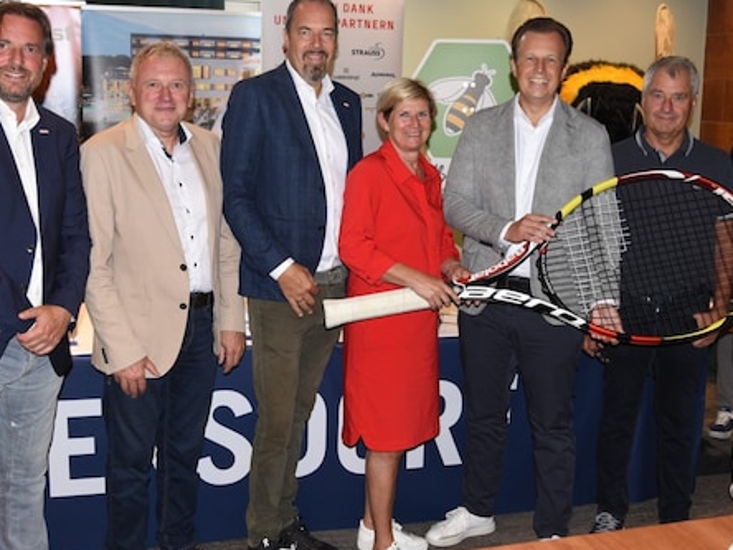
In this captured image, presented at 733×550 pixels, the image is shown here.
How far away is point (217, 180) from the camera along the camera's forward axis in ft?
8.89

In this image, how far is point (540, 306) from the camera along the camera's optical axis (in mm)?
2408

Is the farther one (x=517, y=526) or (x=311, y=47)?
(x=517, y=526)

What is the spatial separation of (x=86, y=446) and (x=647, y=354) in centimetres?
193

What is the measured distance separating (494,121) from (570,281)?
569 mm

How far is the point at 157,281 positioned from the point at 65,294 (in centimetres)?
26

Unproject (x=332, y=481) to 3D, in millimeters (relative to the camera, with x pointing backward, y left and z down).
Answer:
(-3237, 123, 752)

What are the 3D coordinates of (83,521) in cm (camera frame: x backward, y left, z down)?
(-310, 97, 85)

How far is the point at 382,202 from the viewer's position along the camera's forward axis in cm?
264

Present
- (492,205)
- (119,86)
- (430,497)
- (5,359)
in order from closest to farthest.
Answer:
(5,359) → (492,205) → (430,497) → (119,86)

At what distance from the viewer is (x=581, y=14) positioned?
23.3 ft

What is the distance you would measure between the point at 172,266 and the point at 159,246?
68mm

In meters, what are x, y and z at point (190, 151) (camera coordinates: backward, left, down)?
(-2.67, 0.53, -0.37)

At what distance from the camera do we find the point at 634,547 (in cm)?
160

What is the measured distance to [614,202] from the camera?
2.75 m

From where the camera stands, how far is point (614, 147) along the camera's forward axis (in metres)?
3.00

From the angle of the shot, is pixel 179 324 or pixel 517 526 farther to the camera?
pixel 517 526

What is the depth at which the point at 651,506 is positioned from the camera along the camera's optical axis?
3.55 meters

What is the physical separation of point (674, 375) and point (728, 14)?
5.08m

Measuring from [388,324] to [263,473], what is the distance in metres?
0.65

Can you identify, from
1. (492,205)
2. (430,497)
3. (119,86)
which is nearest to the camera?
(492,205)

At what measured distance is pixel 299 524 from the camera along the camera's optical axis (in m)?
3.13

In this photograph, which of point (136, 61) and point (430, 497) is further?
point (430, 497)
